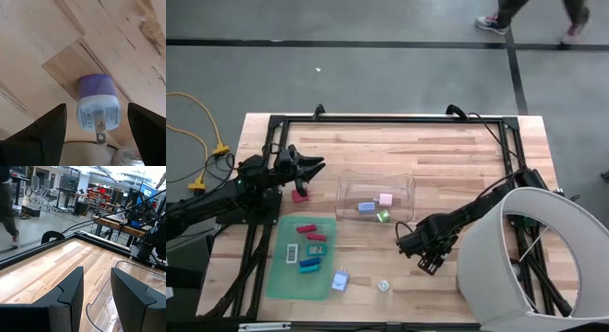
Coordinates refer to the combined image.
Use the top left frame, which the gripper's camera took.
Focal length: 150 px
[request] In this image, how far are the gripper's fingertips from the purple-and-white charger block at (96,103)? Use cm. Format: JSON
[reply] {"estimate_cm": 0.5}
